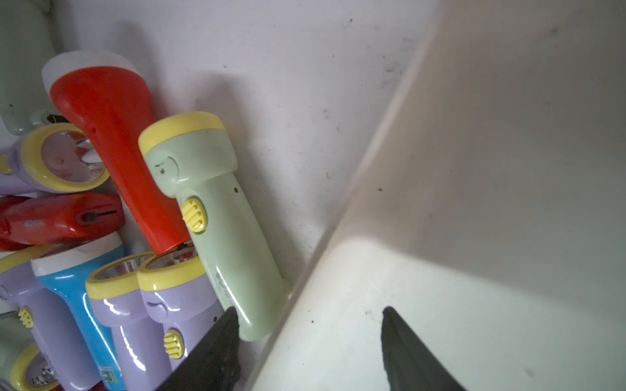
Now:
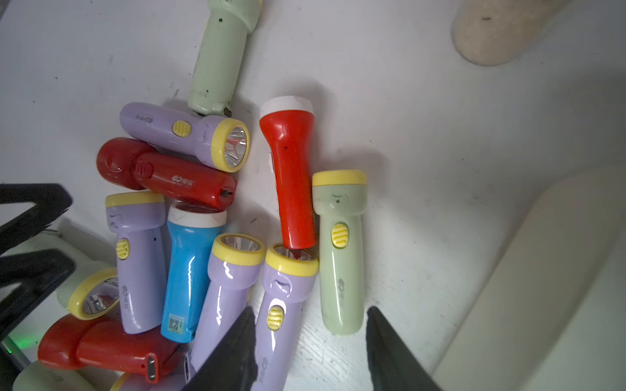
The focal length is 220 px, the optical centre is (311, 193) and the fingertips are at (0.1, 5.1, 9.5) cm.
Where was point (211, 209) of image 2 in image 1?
[82, 242]
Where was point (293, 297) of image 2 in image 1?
[184, 313]
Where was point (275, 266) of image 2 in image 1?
[144, 285]
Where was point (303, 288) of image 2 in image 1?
[196, 296]
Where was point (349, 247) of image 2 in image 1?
[214, 225]
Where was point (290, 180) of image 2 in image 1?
[123, 168]
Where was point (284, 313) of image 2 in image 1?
[182, 335]
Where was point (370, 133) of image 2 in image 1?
[220, 56]
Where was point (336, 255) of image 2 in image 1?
[201, 243]
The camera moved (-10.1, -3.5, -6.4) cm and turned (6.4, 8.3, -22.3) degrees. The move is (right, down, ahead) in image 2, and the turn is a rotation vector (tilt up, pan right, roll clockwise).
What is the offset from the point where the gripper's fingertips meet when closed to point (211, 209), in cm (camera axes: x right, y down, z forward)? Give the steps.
Same point in image 1: (82, 242)
Lens distortion: small
With the camera's turn undone = (82, 242) rotated by (-6.4, -8.3, 22.3) degrees = (-6, 162)
Parallax in x = -6 − 211 = -217 px
Pixels from centre = -6 − 311 = -317 px
Depth = (focal length × move right − pixels from centre × move ahead) ÷ parallax = (220 × (-10.1) − (-317) × (-6.4)) ÷ (-217) = (-2222 − 2028.8) ÷ (-217) = -4250.8 ÷ (-217) = 19.6 cm
Right of the camera = (x − centre x) × depth ÷ focal length = (211 − 311) × 19.6 ÷ 220 = -8.9 cm
Down from the camera = (y − centre y) × depth ÷ focal length = (209 − 193) × 19.6 ÷ 220 = 1.4 cm
Offset = (right, down, depth) − fingertips = (-8.9, 1.4, 19.6) − (0.1, 5.1, 9.5) = (-9.0, -3.7, 10.1) cm
Between the fingers? no
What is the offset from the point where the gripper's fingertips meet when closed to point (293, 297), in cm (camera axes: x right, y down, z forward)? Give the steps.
Same point in image 1: (184, 313)
Lens distortion: small
With the camera's turn undone = (184, 313) rotated by (-6.4, -8.3, 22.3) degrees = (78, 287)
Parallax in x = 78 − 293 = -215 px
Pixels from centre = 78 − 311 = -233 px
Depth = (focal length × move right − pixels from centre × move ahead) ÷ parallax = (220 × (-10.1) − (-233) × (-6.4)) ÷ (-215) = (-2222 − 1491.2) ÷ (-215) = -3713.2 ÷ (-215) = 17.3 cm
Right of the camera ≈ -1.4 cm
Down from the camera ≈ 7.7 cm
Offset = (right, down, depth) − fingertips = (-1.4, 7.7, 17.3) − (0.1, 5.1, 9.5) = (-1.5, 2.6, 7.8) cm
Between the fingers? no
